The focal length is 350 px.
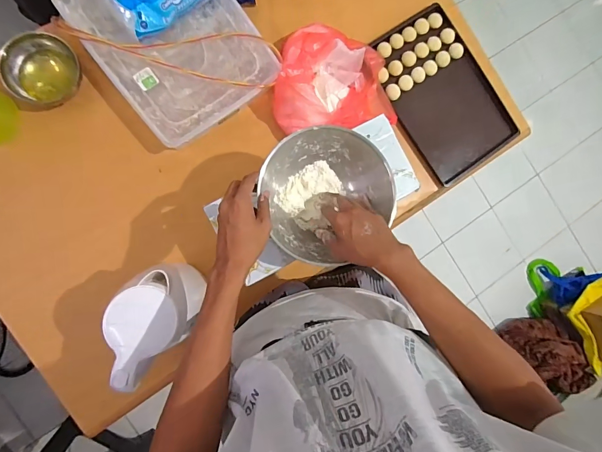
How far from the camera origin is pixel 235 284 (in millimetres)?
447

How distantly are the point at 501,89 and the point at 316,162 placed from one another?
569 millimetres

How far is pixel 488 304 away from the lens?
1614 millimetres

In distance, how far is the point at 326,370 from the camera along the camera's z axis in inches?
14.89

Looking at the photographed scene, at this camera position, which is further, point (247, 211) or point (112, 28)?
point (112, 28)

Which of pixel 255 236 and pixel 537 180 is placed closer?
pixel 255 236

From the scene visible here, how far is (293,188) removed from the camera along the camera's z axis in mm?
608

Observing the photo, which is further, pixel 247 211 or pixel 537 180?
pixel 537 180

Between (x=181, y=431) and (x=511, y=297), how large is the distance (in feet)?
5.564

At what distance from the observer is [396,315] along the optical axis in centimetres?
53.6

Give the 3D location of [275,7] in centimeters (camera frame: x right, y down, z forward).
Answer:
(-5.7, -49.6, 79.8)

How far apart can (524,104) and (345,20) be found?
1489 mm

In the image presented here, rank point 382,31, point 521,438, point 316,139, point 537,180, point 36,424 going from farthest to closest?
point 537,180 > point 36,424 > point 382,31 > point 316,139 > point 521,438

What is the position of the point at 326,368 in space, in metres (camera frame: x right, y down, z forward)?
(0.029, 0.156, 0.381)

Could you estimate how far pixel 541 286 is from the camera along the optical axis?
1.599 metres

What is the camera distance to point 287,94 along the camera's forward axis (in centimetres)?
68.4

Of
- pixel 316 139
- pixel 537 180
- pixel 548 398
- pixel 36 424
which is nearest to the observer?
pixel 548 398

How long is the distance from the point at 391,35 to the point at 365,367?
0.755 metres

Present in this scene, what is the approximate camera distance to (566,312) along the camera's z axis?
1.470 metres

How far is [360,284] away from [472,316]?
24.4cm

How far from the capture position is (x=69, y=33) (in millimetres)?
656

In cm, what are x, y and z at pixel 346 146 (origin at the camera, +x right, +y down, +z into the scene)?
(7.9, -13.5, 59.1)

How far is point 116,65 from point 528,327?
173.1cm
